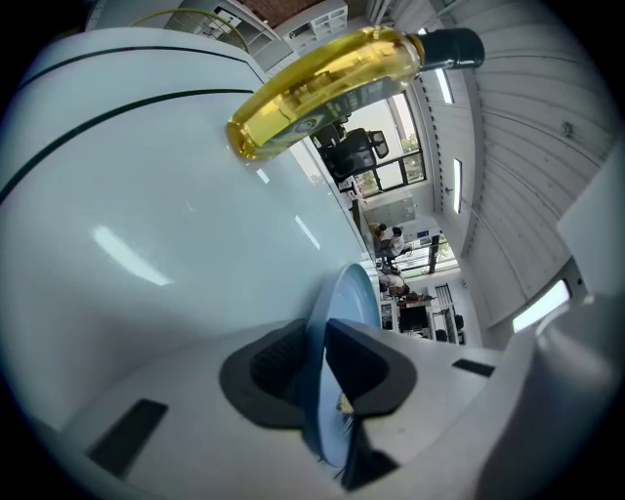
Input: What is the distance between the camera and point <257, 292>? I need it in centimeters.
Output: 9.6 centimeters
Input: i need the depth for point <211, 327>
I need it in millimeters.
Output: 63 millimeters
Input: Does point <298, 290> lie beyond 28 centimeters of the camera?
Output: no
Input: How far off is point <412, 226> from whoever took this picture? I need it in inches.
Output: 183.8 inches
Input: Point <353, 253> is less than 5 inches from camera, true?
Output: no
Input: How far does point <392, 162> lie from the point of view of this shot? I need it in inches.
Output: 143.0 inches
